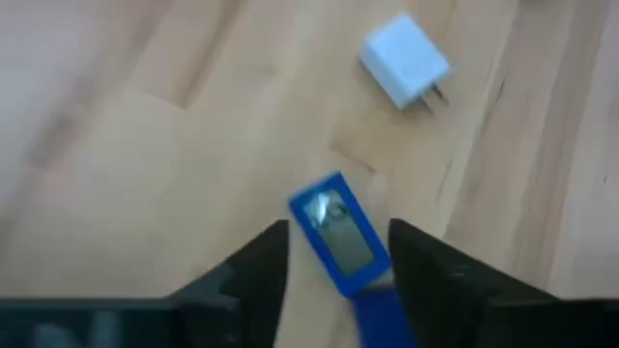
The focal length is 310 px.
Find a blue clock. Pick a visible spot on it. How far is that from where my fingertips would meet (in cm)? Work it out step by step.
Where the fingertips would meet: pixel (341, 231), depth ~ 11.0 cm
Blue clock: pixel (325, 207), depth ~ 17.8 cm
Forward = object depth - fingertip depth = 17.8 - 11.0 = 6.8 cm
Right of the fingertips ~ -0.3 cm
Down from the fingertips ~ -0.2 cm
Straight-line distance = sqrt(forward**2 + right**2 + down**2) = sqrt(6.8**2 + (-0.3)**2 + (-0.2)**2) = 6.8 cm
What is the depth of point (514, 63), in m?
0.23
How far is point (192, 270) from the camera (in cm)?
17.3
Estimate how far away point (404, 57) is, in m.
0.19
